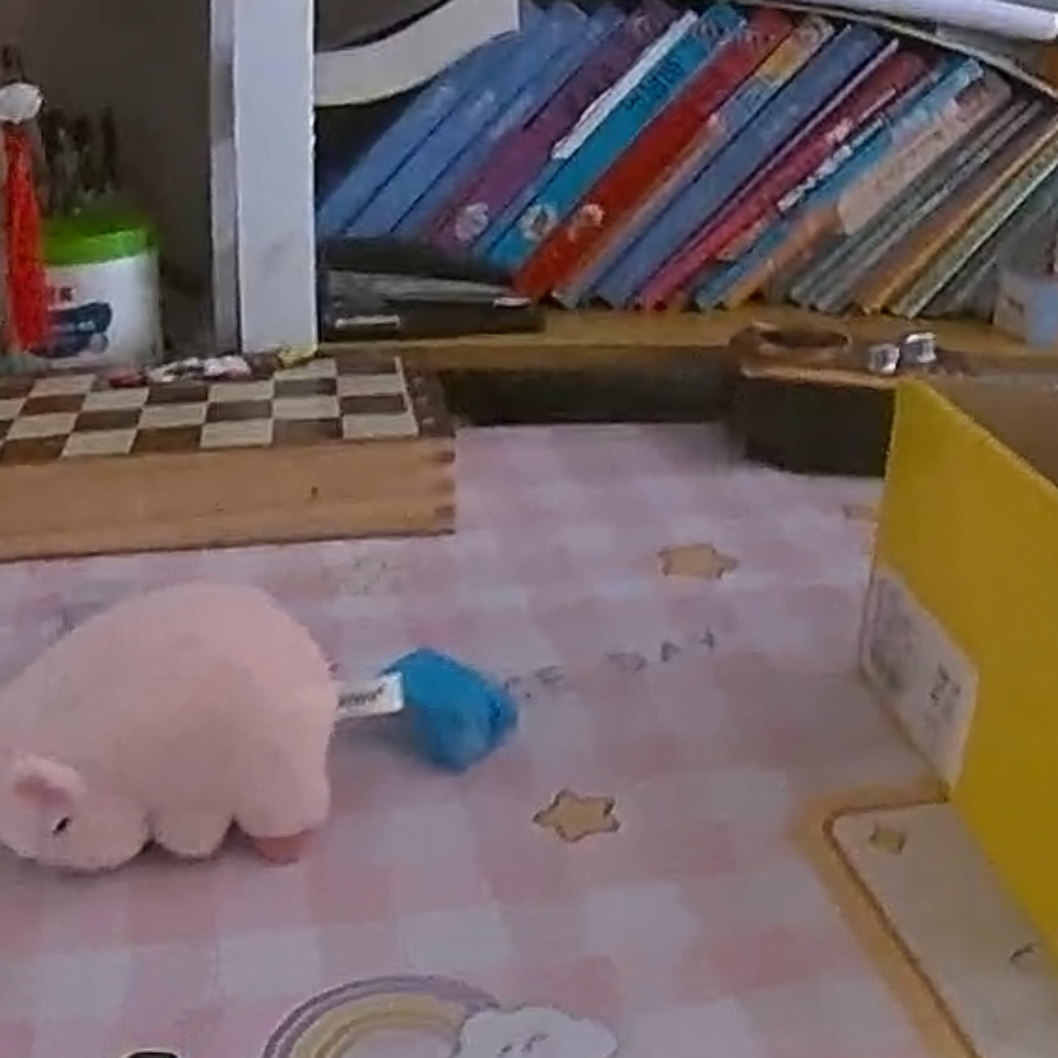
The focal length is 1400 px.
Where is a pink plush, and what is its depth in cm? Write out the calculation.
Position in the image: (184, 716)
Edge pixels: (142, 594), (159, 846)
Span in the image = √((159 - 142)² + (846 - 594)²) = 253 px
Actual span ≈ 7.0 cm
Distance from the camera = focal length · actual span / span in the image = 1400 · 7.0 / 253 = 38.7 cm
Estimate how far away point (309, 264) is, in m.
0.66
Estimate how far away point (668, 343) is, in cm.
75.2
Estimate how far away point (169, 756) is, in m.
0.36
